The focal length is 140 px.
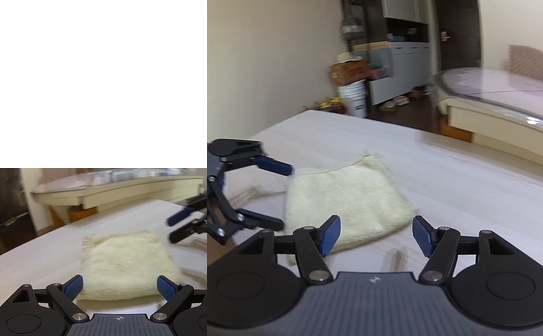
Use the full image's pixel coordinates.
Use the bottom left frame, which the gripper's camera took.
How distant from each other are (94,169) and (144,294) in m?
1.819

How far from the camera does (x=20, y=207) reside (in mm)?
2531

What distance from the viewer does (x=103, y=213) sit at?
0.418 m

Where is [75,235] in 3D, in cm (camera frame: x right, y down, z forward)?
(-6.9, -3.9, 32.6)

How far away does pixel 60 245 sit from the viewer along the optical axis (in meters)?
0.301

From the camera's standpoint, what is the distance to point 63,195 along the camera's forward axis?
1.259ft

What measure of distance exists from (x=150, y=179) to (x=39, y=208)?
5.220 ft

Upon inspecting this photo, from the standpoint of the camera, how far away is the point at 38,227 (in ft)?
5.751

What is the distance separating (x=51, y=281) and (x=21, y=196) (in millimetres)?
2701

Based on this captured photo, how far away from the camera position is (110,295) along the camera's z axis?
15.7cm

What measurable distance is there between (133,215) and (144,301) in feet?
0.889

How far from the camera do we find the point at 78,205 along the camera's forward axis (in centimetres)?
41.2

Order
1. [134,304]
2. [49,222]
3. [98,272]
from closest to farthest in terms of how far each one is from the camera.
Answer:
1. [134,304]
2. [98,272]
3. [49,222]

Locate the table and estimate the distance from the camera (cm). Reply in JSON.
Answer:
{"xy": [27, 262], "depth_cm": 26.6}

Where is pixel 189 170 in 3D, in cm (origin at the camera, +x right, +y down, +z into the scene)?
(55.6, -53.7, 65.3)

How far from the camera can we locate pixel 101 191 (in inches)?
15.16

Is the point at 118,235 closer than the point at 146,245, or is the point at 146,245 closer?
the point at 146,245

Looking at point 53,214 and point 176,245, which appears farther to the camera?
point 53,214
